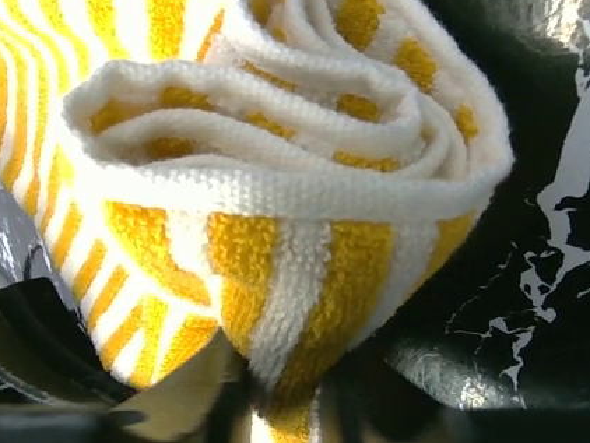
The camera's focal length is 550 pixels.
- Depth estimate for the striped towel at (259,140), please. I need it in inches. Number only.
= 3.7
- Give the 3D distance separating the striped towel at (259,140) and the point at (45,364). I need it in inches. Number only.
= 6.3
- Can you measure the point at (522,210) to the point at (428,228), in inches? Number only.
= 0.8
